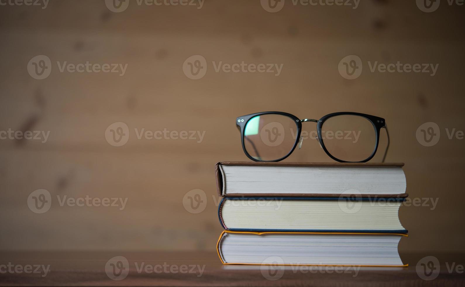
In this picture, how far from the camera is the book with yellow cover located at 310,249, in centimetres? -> 32.1 cm
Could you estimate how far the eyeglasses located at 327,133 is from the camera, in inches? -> 15.7 in
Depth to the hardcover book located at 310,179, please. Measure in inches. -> 13.0 in
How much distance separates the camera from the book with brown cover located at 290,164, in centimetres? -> 32.8 cm
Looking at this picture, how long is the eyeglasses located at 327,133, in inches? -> 6.0 in
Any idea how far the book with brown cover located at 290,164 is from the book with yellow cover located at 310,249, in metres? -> 0.072 m
